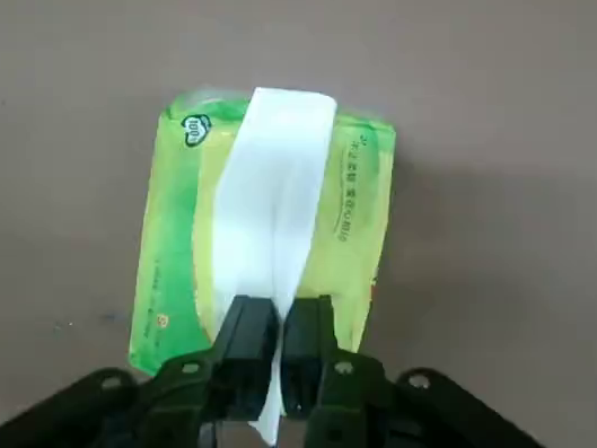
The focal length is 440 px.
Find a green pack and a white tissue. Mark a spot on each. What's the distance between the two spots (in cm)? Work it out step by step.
Green pack: pixel (176, 234), depth ~ 18.3 cm
White tissue: pixel (272, 199), depth ~ 16.6 cm
Gap in the image plane ~ 4.5 cm
Depth gap = 18.3 - 16.6 = 1.7 cm
Distance = sqrt(gap in the image plane**2 + depth gap**2) = sqrt(4.5**2 + 1.7**2) = 4.8 cm
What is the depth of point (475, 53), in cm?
22.6
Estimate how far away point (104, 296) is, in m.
0.250
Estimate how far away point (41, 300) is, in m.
0.253
